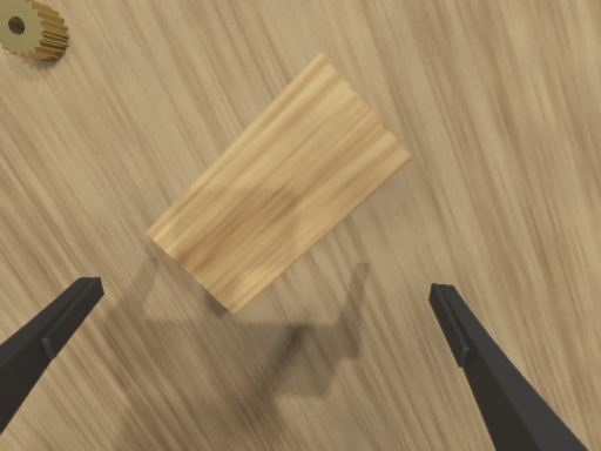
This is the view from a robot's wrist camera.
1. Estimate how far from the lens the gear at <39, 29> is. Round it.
around 15 centimetres
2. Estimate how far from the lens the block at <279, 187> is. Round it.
around 14 centimetres
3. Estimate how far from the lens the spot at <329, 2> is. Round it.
around 15 centimetres
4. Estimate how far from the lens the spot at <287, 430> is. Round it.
around 21 centimetres
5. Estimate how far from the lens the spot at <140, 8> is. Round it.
around 16 centimetres
